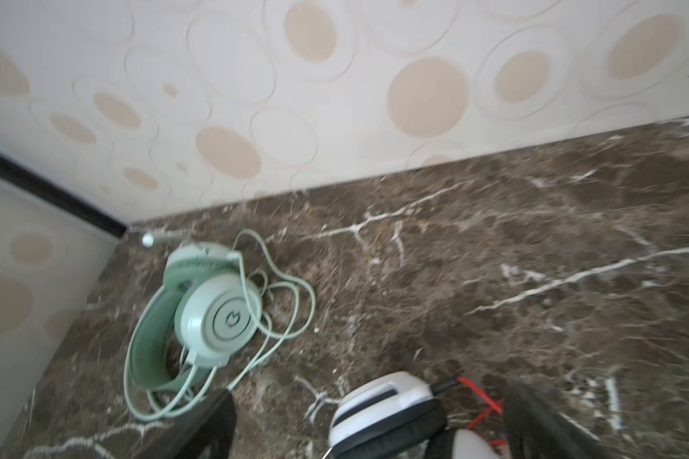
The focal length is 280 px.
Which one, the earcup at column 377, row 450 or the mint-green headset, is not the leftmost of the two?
the earcup
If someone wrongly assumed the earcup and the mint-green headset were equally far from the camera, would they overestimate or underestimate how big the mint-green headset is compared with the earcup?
underestimate
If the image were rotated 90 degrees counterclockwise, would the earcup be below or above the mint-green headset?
above
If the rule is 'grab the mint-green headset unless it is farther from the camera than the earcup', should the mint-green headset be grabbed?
no
